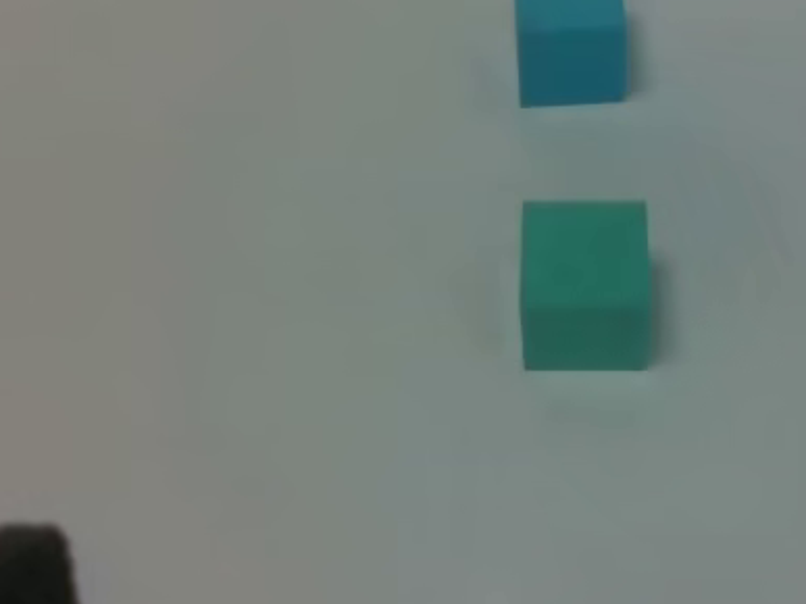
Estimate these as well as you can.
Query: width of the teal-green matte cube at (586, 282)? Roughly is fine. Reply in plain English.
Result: About 4 cm, judging by the image.
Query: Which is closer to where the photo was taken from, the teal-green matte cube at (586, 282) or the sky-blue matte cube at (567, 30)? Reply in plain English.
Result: The teal-green matte cube is in front.
